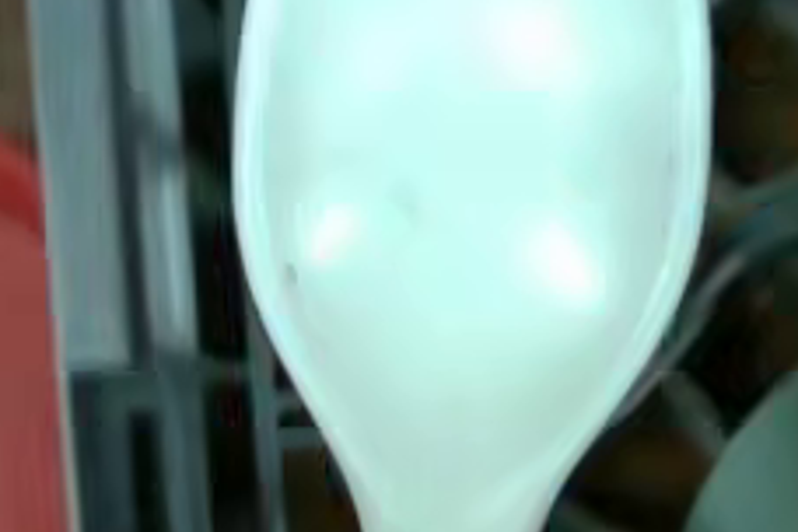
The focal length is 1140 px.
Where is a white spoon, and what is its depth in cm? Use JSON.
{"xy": [474, 82], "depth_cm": 8.9}
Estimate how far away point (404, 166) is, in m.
0.09
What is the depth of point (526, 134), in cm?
8.9
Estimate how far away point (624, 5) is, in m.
0.09
